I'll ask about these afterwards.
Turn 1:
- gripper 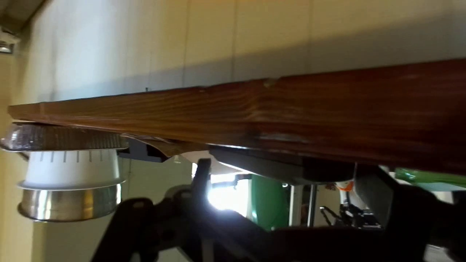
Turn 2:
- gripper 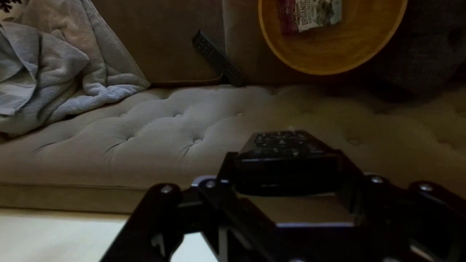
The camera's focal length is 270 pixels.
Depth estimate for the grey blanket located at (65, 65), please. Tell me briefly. It's about 72.7 centimetres away.
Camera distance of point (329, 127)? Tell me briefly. Somewhere near 56.3 centimetres.
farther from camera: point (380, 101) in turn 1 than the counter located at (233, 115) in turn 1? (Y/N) N.
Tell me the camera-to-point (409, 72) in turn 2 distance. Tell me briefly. Approximately 53.3 centimetres.
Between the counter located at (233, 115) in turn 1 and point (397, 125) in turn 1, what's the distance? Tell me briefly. 8.4 centimetres
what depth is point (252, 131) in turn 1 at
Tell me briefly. I'd estimate 14.9 centimetres.
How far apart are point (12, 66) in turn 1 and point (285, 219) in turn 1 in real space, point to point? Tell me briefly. I'd say 156.3 centimetres.
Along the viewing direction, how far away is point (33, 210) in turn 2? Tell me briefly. Somewhere near 66.1 centimetres.
